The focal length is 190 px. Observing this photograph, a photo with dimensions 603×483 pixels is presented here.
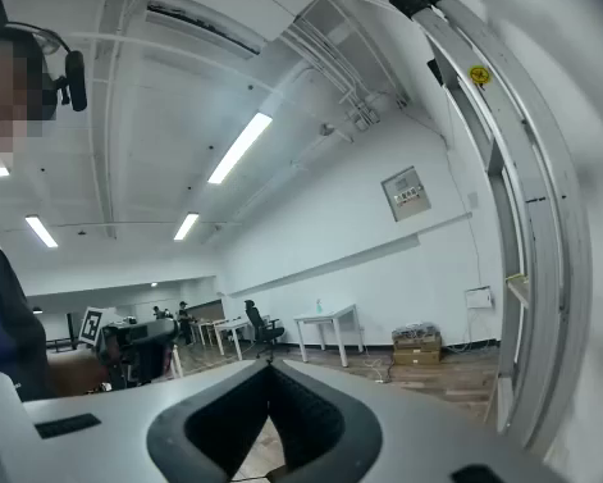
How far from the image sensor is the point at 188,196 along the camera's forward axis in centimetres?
345.4

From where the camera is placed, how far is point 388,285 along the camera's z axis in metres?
2.565

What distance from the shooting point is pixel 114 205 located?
268.8 cm

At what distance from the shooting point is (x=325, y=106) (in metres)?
2.320

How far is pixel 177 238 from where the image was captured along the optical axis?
12.267 feet

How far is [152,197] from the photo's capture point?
305.7cm

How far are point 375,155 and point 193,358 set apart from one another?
18.600 feet

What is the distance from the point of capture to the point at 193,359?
3732 millimetres

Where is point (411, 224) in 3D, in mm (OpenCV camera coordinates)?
(1338, -221, 2272)

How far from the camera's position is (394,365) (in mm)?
2016

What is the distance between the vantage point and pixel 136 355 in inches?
8.48

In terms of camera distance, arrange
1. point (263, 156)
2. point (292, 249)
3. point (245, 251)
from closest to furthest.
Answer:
point (263, 156) → point (292, 249) → point (245, 251)

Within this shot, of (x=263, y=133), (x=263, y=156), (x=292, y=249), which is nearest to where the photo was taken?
(x=263, y=133)

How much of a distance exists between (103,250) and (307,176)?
16.448 feet

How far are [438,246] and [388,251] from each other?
2.127 ft

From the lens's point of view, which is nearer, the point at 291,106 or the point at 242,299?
the point at 291,106

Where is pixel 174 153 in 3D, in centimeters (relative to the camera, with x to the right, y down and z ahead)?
(-182.0, -138.3, 241.1)

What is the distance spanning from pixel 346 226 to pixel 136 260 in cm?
493.5

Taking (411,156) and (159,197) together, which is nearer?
(411,156)

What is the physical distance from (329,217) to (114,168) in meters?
3.419

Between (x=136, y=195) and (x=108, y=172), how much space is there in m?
0.905

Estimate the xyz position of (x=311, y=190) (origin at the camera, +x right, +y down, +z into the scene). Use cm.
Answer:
(18.1, -86.2, 327.1)

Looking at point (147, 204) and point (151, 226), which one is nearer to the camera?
point (147, 204)
